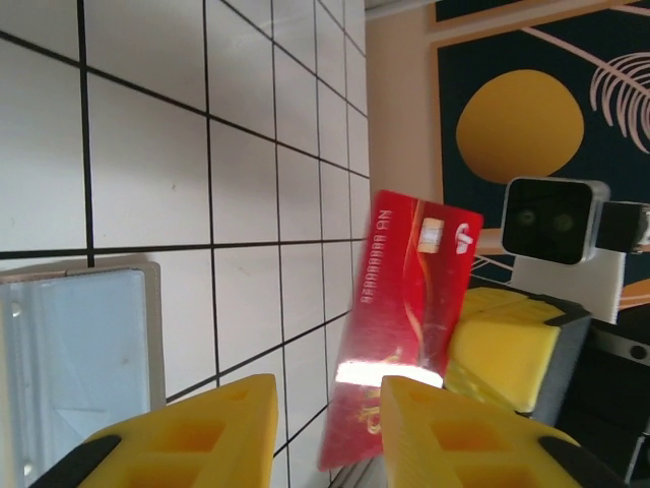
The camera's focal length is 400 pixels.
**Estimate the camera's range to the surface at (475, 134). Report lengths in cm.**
~64.6 centimeters

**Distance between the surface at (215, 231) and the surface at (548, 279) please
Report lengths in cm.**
~22.6 centimeters

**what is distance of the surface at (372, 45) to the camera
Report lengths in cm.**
~71.1 centimeters

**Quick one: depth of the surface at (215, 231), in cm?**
~31.0 centimeters

